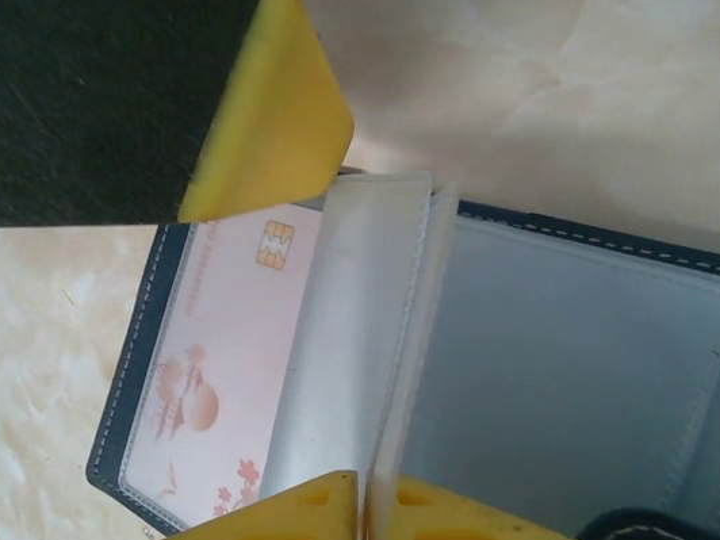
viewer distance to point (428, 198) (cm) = 12
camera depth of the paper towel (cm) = no paper towel in this image
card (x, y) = (219, 356)
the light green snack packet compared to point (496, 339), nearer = no light green snack packet visible
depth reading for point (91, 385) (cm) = 17
